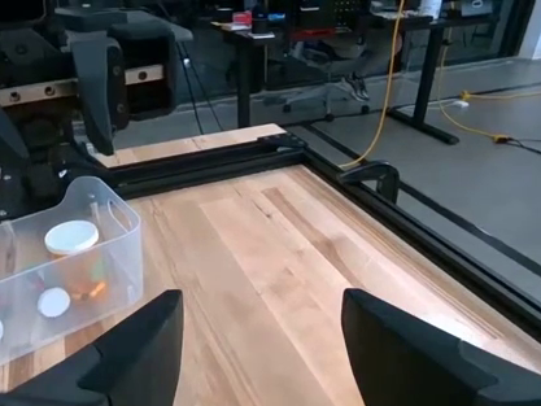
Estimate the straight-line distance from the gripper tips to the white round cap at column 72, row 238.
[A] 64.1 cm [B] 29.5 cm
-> B
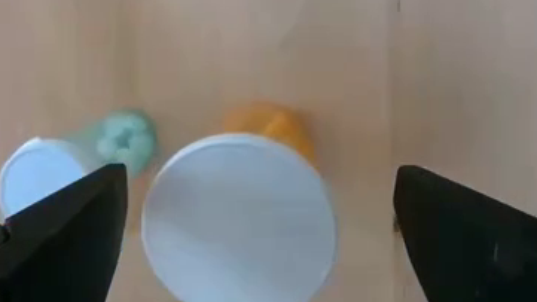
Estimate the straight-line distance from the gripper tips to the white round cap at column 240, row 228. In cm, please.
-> 1.1 cm
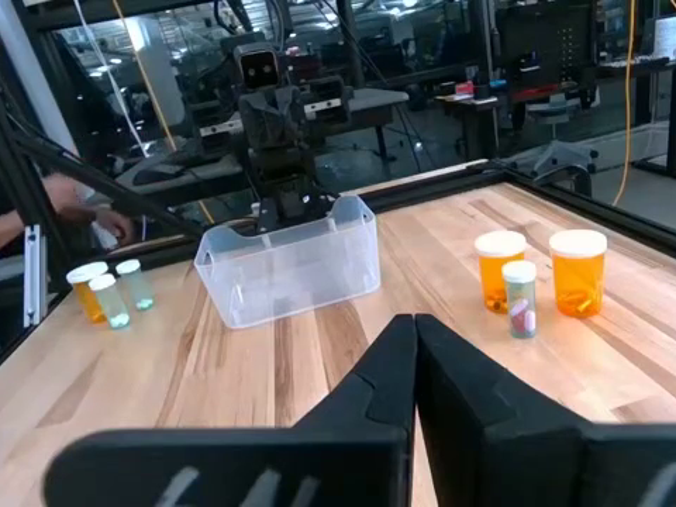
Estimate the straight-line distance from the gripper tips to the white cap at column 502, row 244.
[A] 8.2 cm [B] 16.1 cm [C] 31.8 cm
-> C
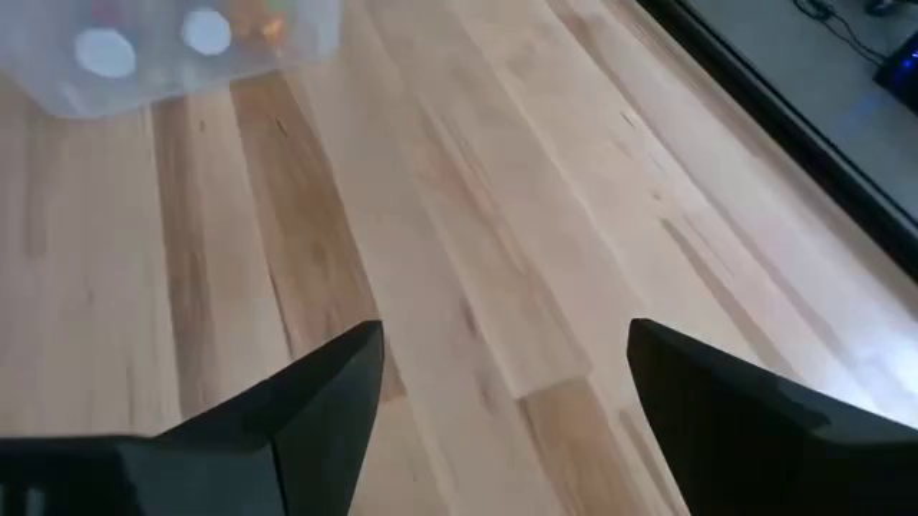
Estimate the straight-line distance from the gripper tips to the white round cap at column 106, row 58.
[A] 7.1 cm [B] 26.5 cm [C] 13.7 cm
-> B
